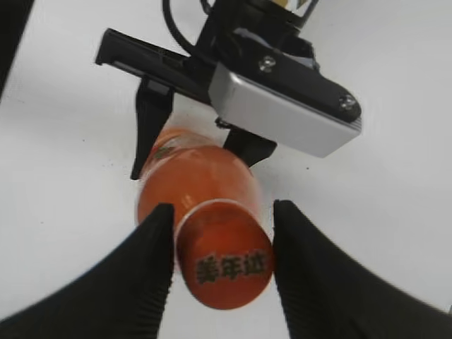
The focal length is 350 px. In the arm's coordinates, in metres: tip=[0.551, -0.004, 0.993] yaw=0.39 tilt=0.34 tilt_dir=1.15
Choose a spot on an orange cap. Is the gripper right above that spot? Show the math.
Orange cap: pixel (224, 258)
Going straight down, the gripper lands at: (224, 229)
Gap right in the image ~ -0.005 m
Gap up in the image ~ -0.001 m
Image right, in the arm's axes = (cos(yaw), sin(yaw)) = (cos(0.39), sin(0.39)) = (0.925, 0.380)
Image up, in the arm's axes = (-sin(yaw), cos(yaw)) = (-0.380, 0.925)
Move = gap right * image right + gap up * image up = -0.005 * (0.925, 0.380) + (-0.001) * (-0.380, 0.925) = (-0.004, -0.003) m
Goal = tip + move = (0.551, -0.004) + (-0.004, -0.003) = (0.547, -0.007) m
Distance to move = sqrt((-0.004)**2 + (-0.003)**2) = 0.005 m
Lined up (within 0.02 m)? 0.005 < 0.02, so yes
